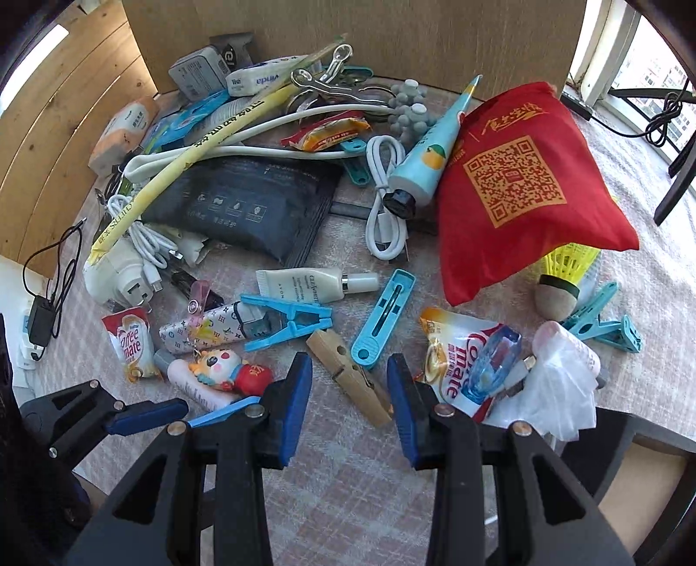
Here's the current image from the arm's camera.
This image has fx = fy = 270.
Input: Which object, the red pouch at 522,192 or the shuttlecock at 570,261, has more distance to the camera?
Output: The shuttlecock
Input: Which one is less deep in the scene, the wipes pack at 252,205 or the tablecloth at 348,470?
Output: The tablecloth
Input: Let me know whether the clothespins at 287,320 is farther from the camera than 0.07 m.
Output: Yes
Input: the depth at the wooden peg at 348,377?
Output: 0.128 m
